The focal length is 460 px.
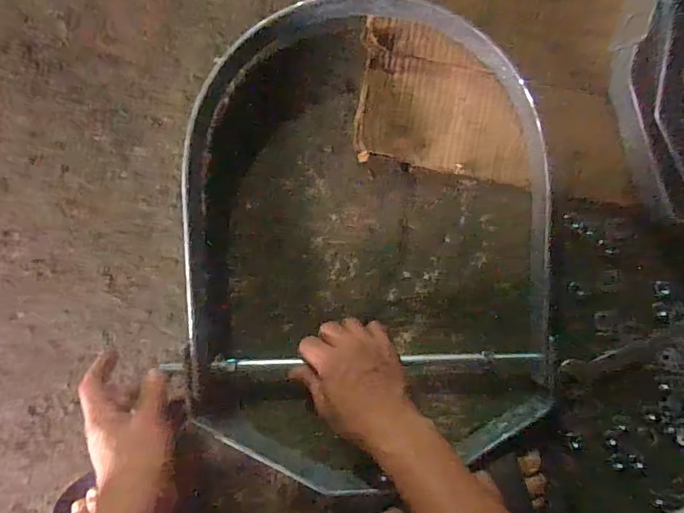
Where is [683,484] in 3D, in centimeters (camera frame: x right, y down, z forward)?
(41.8, 27.9, 53.7)

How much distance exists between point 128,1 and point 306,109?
22.4cm

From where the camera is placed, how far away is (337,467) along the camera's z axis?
0.531 meters

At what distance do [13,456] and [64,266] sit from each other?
0.714ft

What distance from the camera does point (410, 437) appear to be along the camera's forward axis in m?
0.423

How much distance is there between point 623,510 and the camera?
21.00 inches

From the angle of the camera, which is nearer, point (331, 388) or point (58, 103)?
point (331, 388)

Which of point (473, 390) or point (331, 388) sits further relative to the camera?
point (473, 390)

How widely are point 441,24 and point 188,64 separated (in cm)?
27.5

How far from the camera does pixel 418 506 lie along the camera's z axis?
39.2 centimetres

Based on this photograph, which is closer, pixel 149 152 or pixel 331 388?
pixel 331 388

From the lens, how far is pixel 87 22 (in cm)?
52.0

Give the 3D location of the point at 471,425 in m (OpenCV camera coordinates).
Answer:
(0.150, 0.193, 0.524)

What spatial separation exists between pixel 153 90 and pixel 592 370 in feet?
1.936

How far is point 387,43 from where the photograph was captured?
0.500 m

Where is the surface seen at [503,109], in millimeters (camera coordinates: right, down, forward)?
(182, -164, 498)

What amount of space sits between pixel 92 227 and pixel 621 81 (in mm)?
588

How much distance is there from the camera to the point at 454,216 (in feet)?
1.704

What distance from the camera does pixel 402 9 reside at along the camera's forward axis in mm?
469

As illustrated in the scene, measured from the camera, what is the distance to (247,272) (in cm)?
53.1

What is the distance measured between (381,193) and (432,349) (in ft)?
0.611
